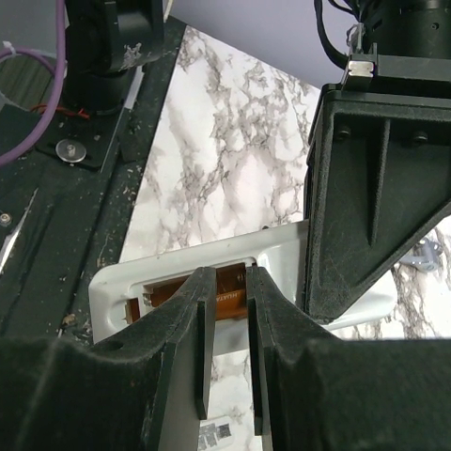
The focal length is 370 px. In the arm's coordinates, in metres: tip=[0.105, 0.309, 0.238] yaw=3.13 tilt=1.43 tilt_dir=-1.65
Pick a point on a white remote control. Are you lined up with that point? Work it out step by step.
White remote control: pixel (120, 281)
Spot straight below the gripper: (223, 282)
Offset right in the image ≈ -0.039 m
Offset up in the image ≈ 0.003 m
Image right, in the arm's axes = (cos(yaw), sin(yaw)) = (cos(3.13), sin(3.13)) = (-1.000, 0.012)
Image up, in the arm's axes = (-sin(yaw), cos(yaw)) = (-0.012, -1.000)
Move = offset right * image right + offset up * image up = -0.039 * (-1.000, 0.012) + 0.003 * (-0.012, -1.000) = (0.039, -0.003) m
Target = tip + move = (0.105, 0.309) + (0.039, -0.003) = (0.144, 0.306) m
Length of the move = sqrt(0.039^2 + (-0.003)^2) = 0.039 m
Lined up (within 0.02 m)? 0.039 >= 0.02, so no
